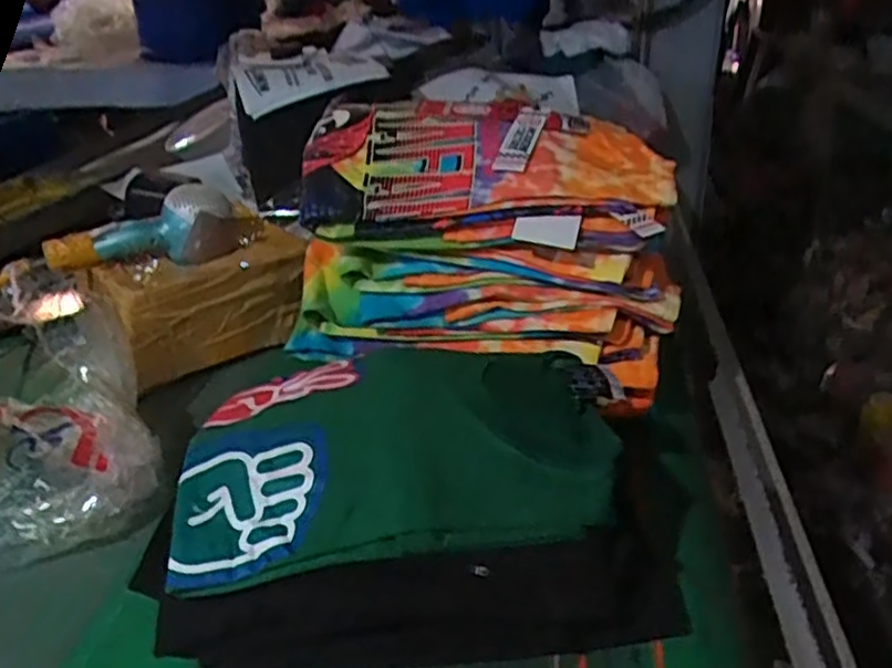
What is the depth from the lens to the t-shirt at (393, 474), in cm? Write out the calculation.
Opposite edges: (174, 508), (619, 438)
True size across the line of sight ≈ 31.5 cm
Apparent size = sqrt((619 - 174)^2 + (508 - 438)^2) = 450 px
Focal length ≈ 740 px
Distance from the camera = focal length * true size / apparent size = 740 * 31.5 / 450 = 51.8 cm
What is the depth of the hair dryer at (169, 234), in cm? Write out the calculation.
Opposite edges: (53, 269), (226, 196)
True size across the line of sight ≈ 19.7 cm
Apparent size = sqrt((226 - 53)^2 + (269 - 196)^2) = 188 px
Distance from the camera = focal length * true size / apparent size = 740 * 19.7 / 188 = 77.5 cm
